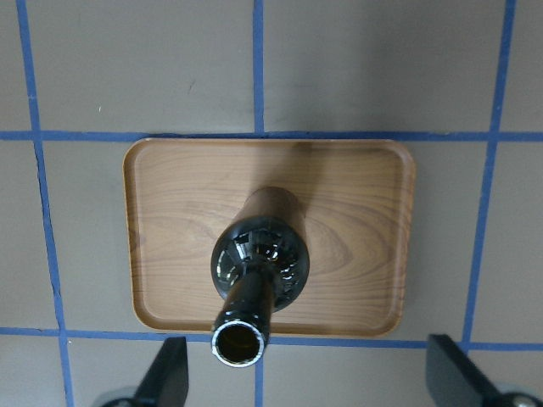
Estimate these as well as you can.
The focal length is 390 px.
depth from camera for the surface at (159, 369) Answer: Roughly 12.2 centimetres.
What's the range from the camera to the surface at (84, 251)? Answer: Roughly 47.3 centimetres.
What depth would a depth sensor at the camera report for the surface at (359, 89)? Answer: Roughly 42.2 centimetres.
